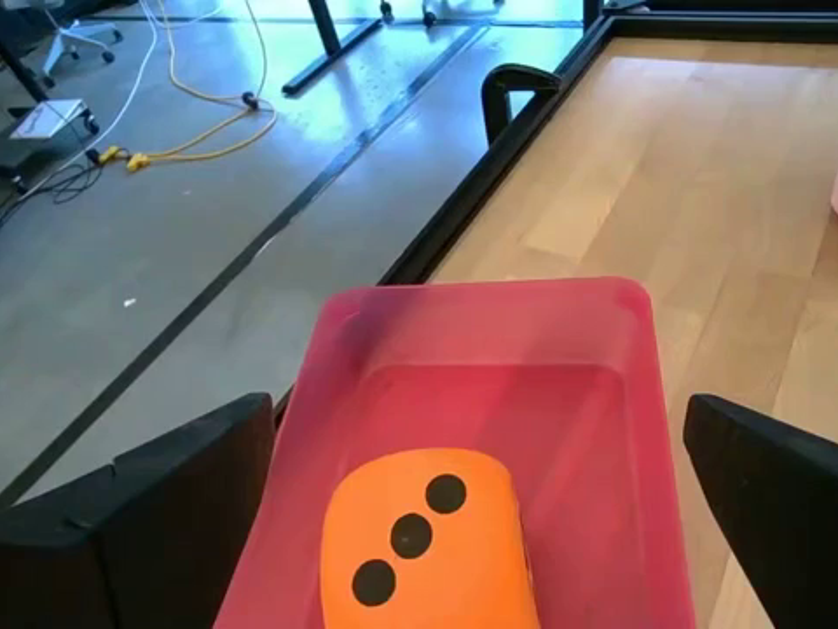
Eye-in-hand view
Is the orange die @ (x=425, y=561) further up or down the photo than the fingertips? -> In the photo, the orange die @ (x=425, y=561) appears further down.
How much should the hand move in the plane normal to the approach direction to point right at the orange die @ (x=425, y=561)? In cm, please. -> Left by 1 centimetre; down by 10 centimetres.
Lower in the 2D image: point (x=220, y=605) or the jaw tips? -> Point (x=220, y=605) is lower in the 2D image.
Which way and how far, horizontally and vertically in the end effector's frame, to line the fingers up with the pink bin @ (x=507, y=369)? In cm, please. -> It's 5 centimetres to the right and 11 centimetres down.
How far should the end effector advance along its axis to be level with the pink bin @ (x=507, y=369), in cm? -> About 25 centimetres.
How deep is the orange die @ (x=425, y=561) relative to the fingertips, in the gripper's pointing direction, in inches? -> About 3 inches.
